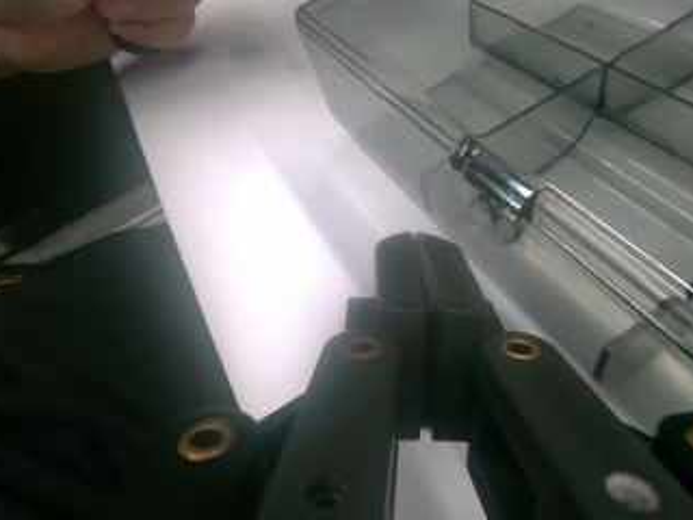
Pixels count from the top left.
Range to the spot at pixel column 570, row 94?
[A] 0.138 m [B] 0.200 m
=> [A] 0.138 m
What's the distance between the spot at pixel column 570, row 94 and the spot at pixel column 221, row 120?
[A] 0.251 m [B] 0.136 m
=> [B] 0.136 m
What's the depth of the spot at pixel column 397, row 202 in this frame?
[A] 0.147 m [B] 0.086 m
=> [A] 0.147 m
